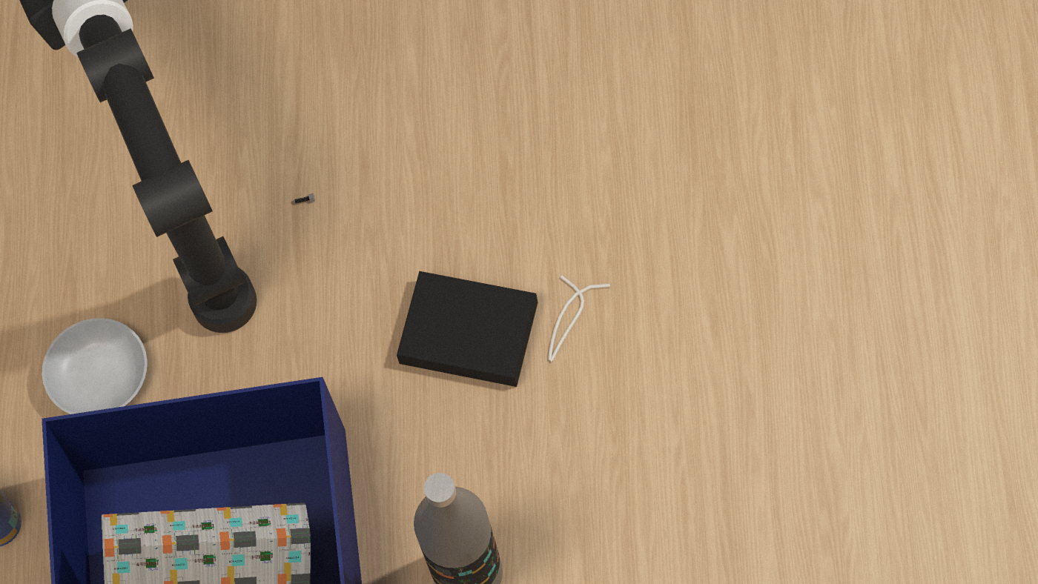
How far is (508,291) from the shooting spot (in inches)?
108.93

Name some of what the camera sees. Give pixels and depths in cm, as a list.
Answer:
- bowl (94,366): 279.7 cm

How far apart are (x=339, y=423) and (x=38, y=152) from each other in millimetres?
530

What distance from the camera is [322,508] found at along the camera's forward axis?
2.713 m

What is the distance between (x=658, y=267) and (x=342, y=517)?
0.481 meters

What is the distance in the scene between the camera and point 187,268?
265.1cm

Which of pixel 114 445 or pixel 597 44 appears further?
pixel 597 44

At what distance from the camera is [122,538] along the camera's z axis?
2502 mm

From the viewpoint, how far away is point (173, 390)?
2.783 m

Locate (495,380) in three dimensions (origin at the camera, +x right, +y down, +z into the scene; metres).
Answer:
(-0.026, 0.099, 2.749)

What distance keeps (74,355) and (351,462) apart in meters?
0.347

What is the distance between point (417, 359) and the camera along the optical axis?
2746mm

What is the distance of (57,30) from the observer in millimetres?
2659

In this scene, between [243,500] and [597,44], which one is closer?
[243,500]

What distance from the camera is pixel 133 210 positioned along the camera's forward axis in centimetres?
287.2

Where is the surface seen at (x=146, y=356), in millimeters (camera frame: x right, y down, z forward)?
(-419, 72, 2774)

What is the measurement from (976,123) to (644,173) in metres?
0.386
